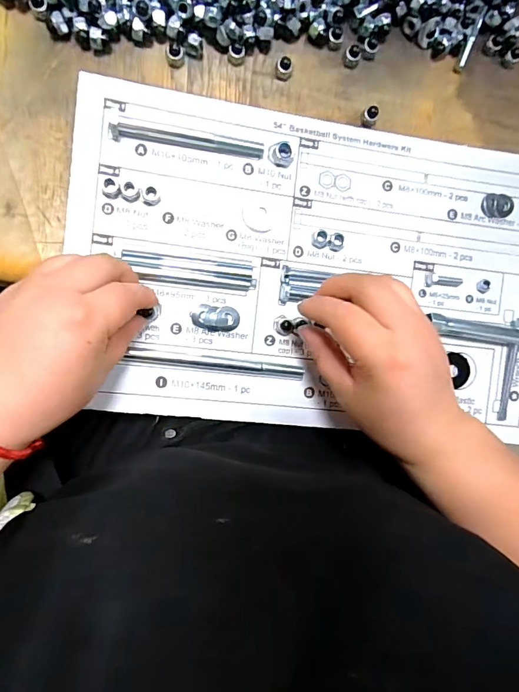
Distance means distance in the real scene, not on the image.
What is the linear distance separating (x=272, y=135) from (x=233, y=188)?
50mm

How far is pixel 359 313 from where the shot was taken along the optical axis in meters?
0.242

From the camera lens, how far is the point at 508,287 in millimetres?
350

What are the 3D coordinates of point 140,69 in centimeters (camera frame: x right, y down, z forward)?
(-8.8, -20.5, 30.4)

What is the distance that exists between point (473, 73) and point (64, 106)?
0.330m

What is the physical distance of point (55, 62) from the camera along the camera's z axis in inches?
11.65

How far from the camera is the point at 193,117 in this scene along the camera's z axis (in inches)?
12.16

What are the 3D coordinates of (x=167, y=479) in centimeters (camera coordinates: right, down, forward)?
(-4.7, 6.8, 21.1)

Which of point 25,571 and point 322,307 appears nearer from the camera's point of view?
point 25,571

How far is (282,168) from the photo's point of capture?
0.319 metres

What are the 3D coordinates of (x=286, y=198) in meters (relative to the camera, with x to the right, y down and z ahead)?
(0.021, -0.116, 0.322)

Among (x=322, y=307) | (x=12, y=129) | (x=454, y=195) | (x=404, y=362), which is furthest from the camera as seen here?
(x=454, y=195)

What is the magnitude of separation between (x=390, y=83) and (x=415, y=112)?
0.100ft

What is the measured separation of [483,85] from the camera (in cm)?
34.8

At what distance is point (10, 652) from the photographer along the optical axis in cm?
13.9

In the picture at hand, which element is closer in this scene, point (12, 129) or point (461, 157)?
point (12, 129)

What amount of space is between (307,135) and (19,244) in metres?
0.231

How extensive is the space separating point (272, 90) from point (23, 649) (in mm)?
364

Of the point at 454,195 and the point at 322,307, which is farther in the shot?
the point at 454,195

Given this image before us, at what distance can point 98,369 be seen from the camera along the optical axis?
0.247 m

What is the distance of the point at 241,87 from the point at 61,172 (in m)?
0.150

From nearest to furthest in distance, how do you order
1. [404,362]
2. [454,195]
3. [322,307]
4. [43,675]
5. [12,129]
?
[43,675]
[404,362]
[322,307]
[12,129]
[454,195]

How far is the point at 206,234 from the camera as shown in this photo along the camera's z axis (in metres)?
0.313
